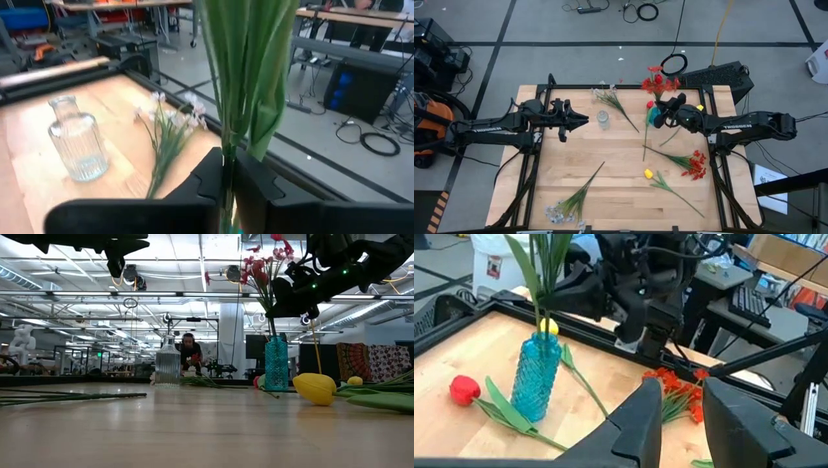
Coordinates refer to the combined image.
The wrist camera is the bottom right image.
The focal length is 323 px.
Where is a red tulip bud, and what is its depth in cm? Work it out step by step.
Location: (464, 391)
Edges: (452, 380), (473, 400)
Apparent size = sqrt((473 - 452)**2 + (400 - 380)**2) = 29 px
True size ~ 4.2 cm
Distance from the camera = focal length * true size / apparent size = 323 * 4.2 / 29 = 46.8 cm
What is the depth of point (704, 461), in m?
0.54
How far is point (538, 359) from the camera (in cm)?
43.9
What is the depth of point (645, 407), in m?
0.08
